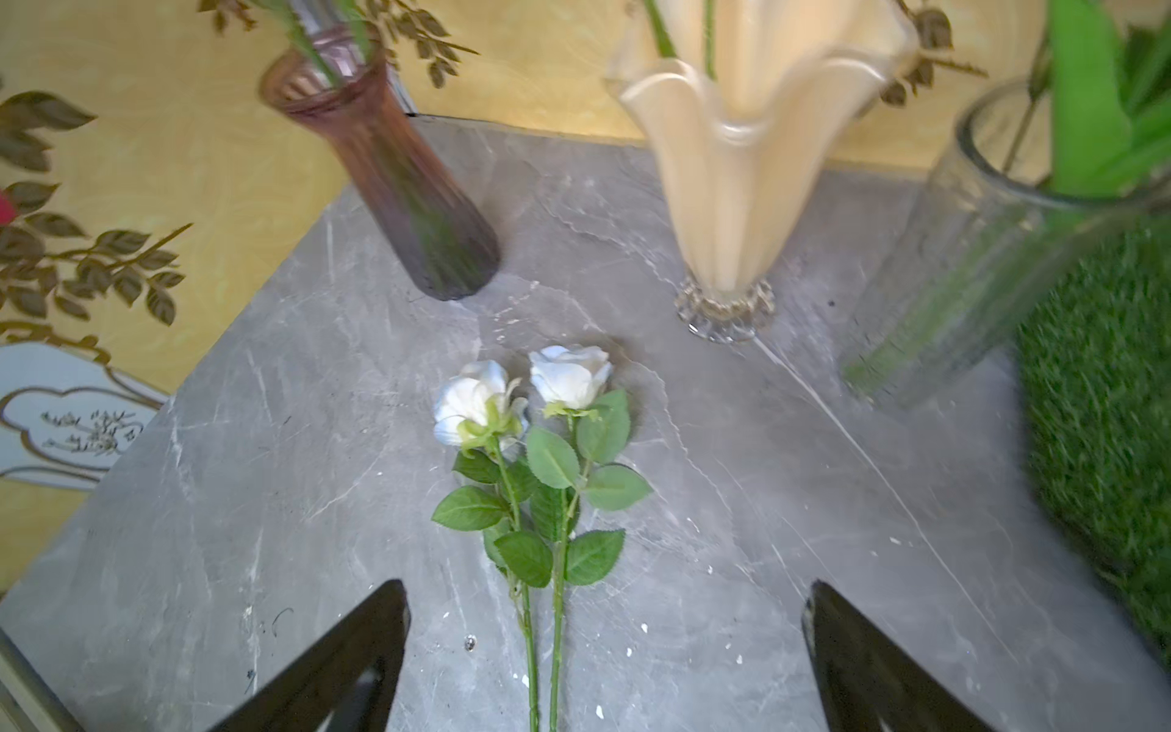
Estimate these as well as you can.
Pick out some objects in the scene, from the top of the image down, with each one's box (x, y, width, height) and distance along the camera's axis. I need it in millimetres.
- cream ruffled vase: [607, 0, 310, 343]; 193 mm
- clear glass vase: [260, 26, 241, 274]; 403 mm
- clear glass vase: [839, 82, 332, 325]; 202 mm
- white rose: [529, 345, 83, 69]; 325 mm
- green leafy plant: [432, 346, 220, 386]; 345 mm
- white rose: [434, 361, 94, 86]; 342 mm

